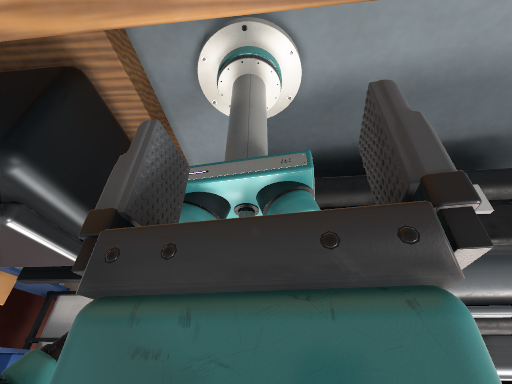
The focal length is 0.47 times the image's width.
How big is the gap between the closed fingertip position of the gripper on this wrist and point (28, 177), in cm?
107.1

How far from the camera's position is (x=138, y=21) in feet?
1.296

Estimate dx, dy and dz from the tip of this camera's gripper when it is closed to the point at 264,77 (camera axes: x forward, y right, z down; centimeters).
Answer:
(109.0, 3.7, -52.1)

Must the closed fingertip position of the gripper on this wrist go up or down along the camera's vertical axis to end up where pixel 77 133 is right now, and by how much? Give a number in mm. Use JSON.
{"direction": "up", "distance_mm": 214}

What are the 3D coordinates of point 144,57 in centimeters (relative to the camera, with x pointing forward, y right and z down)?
(128.4, -56.6, -68.2)

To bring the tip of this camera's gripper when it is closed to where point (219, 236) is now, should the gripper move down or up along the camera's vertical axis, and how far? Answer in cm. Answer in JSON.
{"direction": "down", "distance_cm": 4.2}

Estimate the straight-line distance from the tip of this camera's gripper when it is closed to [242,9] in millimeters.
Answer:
353

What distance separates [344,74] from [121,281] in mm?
1523

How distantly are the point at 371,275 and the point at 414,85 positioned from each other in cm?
169.8

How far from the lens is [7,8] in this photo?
15.05 inches

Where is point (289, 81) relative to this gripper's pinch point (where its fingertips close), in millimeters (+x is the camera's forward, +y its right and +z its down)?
(1206, 173, -553)

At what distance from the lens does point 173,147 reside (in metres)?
0.132

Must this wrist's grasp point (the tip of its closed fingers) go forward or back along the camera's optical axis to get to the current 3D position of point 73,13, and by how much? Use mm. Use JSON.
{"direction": "forward", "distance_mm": 259}

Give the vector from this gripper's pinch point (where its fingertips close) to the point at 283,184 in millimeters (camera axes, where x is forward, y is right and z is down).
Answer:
(628, 79, 7)

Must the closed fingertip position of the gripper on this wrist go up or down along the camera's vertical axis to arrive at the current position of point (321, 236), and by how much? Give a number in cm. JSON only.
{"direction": "down", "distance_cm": 4.1}

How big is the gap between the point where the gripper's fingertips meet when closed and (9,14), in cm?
52.3

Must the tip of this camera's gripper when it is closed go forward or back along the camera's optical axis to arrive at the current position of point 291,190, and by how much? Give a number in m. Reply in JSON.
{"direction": "forward", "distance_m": 0.629}

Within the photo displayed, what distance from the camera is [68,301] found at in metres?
3.727

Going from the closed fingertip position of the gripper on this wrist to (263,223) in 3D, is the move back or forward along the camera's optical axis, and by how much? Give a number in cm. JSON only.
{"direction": "back", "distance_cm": 5.9}

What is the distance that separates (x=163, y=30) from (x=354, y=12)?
2.851 feet
